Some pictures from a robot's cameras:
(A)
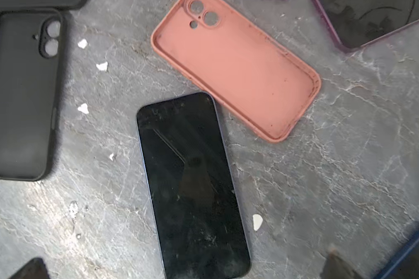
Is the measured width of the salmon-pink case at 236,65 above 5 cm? yes
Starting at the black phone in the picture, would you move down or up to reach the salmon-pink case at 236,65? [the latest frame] up
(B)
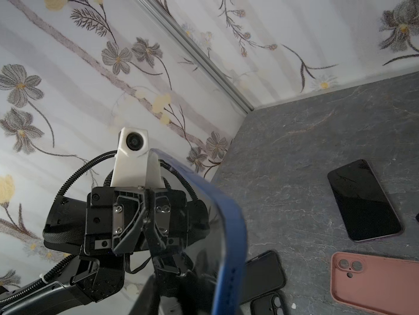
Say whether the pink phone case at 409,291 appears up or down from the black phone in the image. down
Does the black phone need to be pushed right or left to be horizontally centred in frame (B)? left
